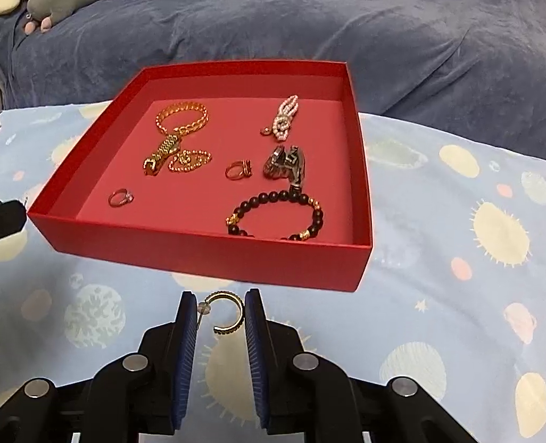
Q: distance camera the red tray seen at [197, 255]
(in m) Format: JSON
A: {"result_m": 0.196}
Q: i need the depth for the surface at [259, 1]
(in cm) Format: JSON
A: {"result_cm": 66.7}
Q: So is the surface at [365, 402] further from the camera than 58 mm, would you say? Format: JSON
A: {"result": true}
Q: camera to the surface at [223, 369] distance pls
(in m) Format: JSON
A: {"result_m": 0.177}
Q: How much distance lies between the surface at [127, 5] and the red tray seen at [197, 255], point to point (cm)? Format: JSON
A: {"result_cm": 96.8}
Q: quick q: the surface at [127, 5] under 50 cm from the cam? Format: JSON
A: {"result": false}
